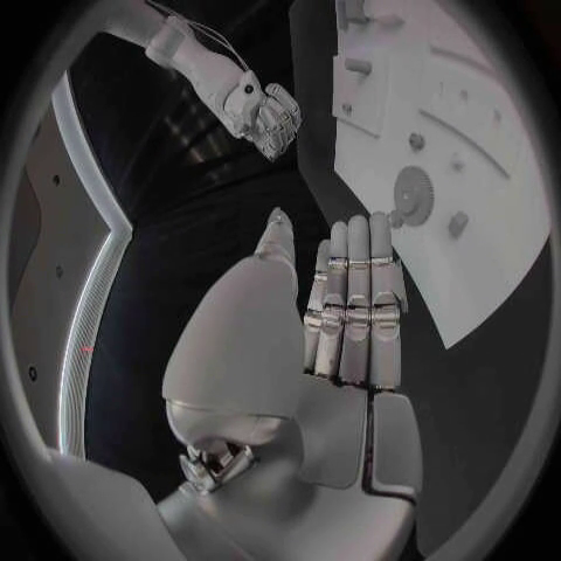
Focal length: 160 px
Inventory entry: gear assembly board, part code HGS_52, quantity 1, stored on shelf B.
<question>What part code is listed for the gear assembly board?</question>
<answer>HGS_52</answer>
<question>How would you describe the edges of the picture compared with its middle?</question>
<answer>dark and rounded off</answer>
<question>distance from the gear at (411, 191) to the point at (174, 149) in meters? Return JSON.</question>
<answer>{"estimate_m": 1.447}</answer>
<question>The point at (399, 233) closer than 0.1m to the lens? Return JSON.</question>
<answer>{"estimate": false}</answer>
<question>Could you estimate how far the point at (402, 216) is from the camera in meters? Return JSON.</question>
<answer>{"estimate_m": 0.169}</answer>
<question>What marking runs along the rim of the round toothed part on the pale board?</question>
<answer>teeth</answer>
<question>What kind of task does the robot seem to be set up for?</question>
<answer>assembling gears on a board</answer>
